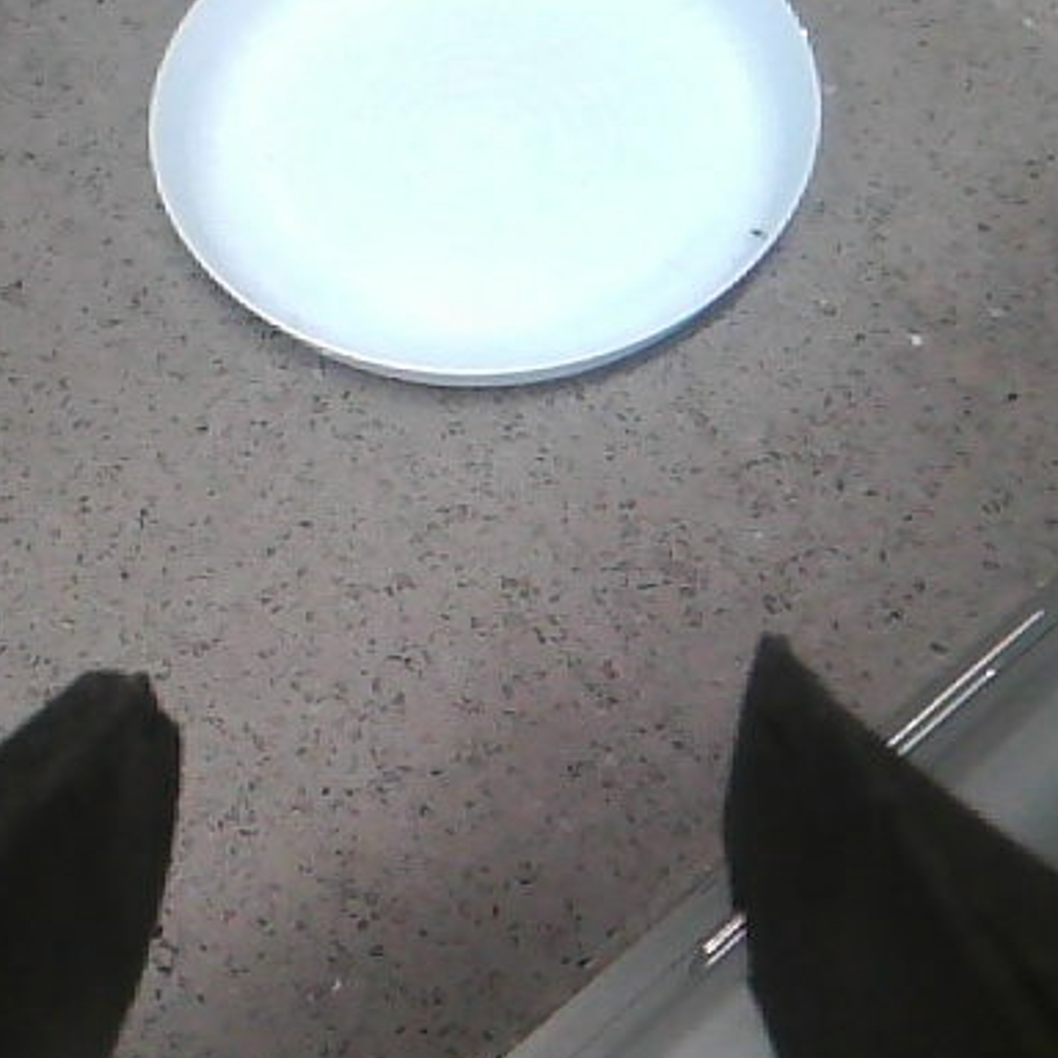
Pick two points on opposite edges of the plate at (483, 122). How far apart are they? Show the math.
Physical size ≈ 18.2 cm
Edges: (150, 128), (816, 128)
Size in pixels = 816 - 150 = 666 px
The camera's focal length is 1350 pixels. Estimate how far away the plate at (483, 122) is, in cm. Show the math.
Distance from the camera = focal length * physical size / size in pixels = 1350 * 18.2 / 666 = 36.9 cm
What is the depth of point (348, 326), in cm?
35.0
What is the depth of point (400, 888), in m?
0.29
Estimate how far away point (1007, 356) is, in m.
0.34
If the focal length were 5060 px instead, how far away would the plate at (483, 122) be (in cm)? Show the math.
Distance from the camera = focal length * physical size / size in pixels = 5060 * 18.2 / 666 = 138.3 cm
